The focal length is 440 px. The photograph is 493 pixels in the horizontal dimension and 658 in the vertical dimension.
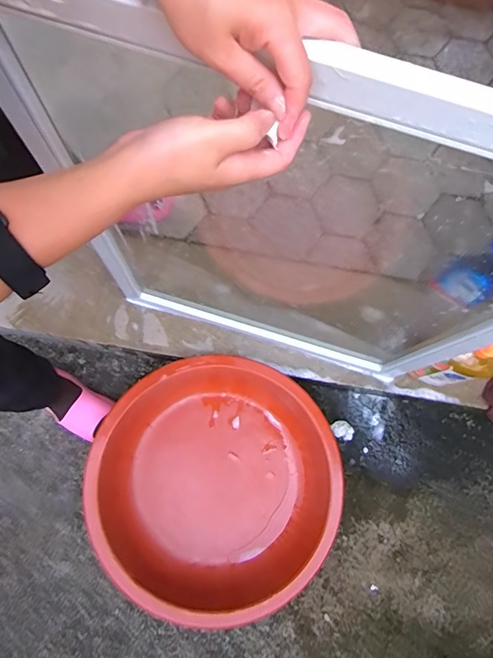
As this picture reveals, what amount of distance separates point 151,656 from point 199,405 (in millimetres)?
571

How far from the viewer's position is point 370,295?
1.099 meters

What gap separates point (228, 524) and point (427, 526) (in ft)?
1.636

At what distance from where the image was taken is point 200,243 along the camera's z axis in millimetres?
1113

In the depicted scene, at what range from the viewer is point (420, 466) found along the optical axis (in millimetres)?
1118

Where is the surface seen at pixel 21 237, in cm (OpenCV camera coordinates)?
(-13.7, -5.6, 26.6)

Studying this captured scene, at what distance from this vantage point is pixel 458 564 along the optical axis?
1078 millimetres

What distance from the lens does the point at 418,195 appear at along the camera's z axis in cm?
117.6

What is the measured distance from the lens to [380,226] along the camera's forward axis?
115.1 cm

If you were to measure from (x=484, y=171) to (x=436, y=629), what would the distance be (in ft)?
3.785

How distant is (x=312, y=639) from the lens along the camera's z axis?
101.7 centimetres

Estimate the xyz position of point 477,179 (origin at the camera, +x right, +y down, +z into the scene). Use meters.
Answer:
(0.619, -0.402, 1.175)

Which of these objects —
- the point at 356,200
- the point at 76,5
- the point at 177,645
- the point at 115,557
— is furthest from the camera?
the point at 356,200

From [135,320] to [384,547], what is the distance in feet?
2.712

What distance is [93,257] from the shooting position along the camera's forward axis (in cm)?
109.0

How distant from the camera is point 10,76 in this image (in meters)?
0.383

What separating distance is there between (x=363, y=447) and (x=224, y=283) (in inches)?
21.51

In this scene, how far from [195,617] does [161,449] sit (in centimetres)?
36.1

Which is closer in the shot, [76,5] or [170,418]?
[76,5]

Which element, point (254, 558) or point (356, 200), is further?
point (356, 200)

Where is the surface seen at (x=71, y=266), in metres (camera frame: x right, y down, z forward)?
(-0.433, -0.155, 1.080)

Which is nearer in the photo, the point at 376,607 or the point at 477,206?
the point at 376,607

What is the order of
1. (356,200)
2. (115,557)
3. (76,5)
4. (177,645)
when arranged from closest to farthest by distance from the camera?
(76,5)
(115,557)
(177,645)
(356,200)
